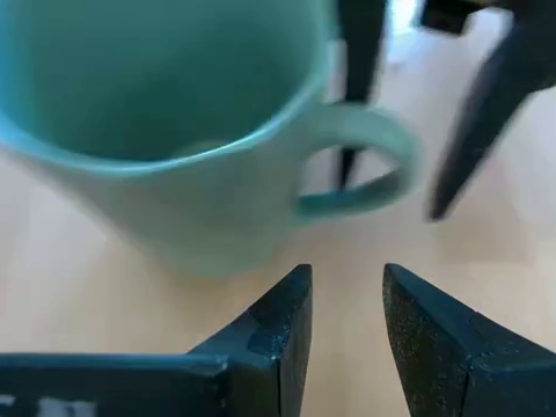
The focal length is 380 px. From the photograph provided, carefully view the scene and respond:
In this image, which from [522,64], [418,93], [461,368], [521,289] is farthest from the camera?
[418,93]

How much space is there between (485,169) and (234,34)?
143 mm

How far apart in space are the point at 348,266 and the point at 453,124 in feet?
0.35

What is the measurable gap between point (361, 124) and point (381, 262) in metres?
0.08

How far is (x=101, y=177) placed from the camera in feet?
0.27

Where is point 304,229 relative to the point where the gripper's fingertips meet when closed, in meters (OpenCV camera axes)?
(-0.008, -0.010, 0.067)

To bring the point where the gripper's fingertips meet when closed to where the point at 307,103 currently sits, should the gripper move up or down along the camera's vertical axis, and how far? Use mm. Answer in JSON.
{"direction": "up", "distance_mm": 46}

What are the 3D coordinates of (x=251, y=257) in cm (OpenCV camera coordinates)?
(-1.0, 2.0, 15.3)

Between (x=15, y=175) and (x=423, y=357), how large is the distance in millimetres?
201

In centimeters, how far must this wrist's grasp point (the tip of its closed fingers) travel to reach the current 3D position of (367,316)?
5.7

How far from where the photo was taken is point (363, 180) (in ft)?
0.61

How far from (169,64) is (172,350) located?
0.11 meters

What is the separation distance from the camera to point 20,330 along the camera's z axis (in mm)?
157

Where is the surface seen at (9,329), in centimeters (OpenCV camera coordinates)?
(-10.6, 4.8, 15.7)

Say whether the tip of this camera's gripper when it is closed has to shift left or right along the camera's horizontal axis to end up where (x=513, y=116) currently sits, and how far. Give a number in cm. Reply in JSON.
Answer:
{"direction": "right", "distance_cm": 5.3}

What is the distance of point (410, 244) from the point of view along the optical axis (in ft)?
0.56

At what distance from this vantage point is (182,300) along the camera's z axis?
0.16 meters

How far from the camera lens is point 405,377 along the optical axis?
0.275 feet

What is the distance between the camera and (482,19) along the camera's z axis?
24.7 cm

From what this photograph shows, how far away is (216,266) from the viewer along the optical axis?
0.15m

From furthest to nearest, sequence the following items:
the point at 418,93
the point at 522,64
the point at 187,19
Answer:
the point at 418,93 → the point at 187,19 → the point at 522,64

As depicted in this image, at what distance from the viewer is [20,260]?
171mm

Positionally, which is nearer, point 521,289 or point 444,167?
point 444,167

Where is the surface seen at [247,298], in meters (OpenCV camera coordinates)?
(-0.013, 0.038, 0.161)

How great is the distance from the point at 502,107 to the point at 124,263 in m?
0.16

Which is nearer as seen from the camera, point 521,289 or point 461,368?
point 461,368

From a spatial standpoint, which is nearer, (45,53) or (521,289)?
(45,53)
